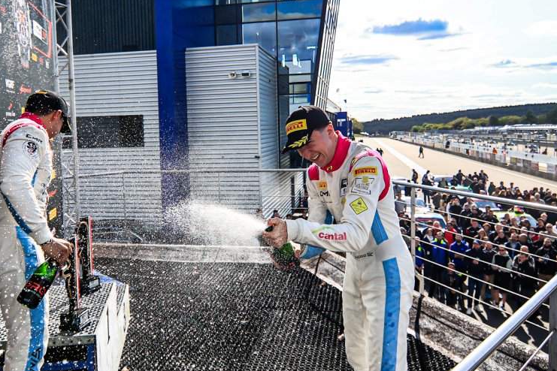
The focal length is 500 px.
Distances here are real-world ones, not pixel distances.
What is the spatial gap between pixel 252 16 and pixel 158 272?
46.5ft

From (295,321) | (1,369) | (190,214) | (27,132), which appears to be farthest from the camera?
(190,214)

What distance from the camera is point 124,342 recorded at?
5.21m

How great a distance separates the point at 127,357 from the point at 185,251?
3.82 meters

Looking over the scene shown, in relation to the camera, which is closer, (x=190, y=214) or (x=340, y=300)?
(x=340, y=300)

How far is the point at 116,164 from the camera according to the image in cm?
1631

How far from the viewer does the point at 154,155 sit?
16304mm

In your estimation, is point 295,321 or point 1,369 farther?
point 295,321

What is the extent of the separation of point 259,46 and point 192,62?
235cm

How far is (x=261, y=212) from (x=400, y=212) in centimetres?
738

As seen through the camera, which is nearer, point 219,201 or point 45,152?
point 45,152

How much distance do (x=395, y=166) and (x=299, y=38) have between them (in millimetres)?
28966

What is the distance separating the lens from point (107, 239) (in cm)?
1479

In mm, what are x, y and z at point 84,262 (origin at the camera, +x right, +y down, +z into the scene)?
(-1961, 770, 4906)

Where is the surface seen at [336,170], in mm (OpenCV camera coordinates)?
(390, -105, 3486)

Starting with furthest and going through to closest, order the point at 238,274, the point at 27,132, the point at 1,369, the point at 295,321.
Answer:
the point at 238,274, the point at 295,321, the point at 1,369, the point at 27,132

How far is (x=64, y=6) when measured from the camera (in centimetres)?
1068

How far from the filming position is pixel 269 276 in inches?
284

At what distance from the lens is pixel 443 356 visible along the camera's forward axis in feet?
15.9

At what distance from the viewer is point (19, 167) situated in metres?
2.94

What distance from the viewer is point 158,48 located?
51.7 ft

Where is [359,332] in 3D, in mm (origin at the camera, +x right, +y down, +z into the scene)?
(552, 1019, 3515)

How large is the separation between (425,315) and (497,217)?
1237 centimetres
